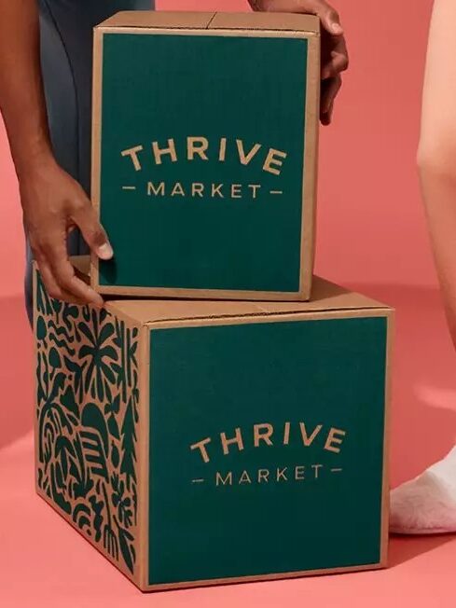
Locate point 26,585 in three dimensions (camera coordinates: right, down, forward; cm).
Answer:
(-24, 33, 194)

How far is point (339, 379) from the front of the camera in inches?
74.6

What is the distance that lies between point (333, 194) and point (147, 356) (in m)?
1.74

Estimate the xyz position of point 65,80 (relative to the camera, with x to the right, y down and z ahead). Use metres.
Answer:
(-0.23, -0.31, 2.33)

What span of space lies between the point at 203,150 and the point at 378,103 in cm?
182

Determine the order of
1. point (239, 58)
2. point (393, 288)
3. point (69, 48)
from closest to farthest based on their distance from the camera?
point (239, 58)
point (69, 48)
point (393, 288)

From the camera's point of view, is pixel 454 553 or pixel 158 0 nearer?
pixel 454 553

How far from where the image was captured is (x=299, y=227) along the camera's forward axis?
189 cm

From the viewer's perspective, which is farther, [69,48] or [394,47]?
[394,47]

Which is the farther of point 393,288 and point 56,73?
point 393,288

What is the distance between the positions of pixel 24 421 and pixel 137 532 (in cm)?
63

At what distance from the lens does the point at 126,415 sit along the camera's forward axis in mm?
1889

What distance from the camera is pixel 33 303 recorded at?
2.31 metres

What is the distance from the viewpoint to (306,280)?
1899 millimetres

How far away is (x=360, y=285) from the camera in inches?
126

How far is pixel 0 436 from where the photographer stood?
2.42 m

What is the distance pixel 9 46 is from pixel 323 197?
1614mm

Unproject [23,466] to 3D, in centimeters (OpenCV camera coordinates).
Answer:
(-29, 23, 231)

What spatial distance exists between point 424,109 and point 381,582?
612 mm

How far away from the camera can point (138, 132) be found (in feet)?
6.11

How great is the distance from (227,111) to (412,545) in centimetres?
60

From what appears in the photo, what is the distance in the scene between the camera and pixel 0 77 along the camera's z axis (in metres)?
1.97

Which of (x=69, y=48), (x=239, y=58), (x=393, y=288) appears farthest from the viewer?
(x=393, y=288)
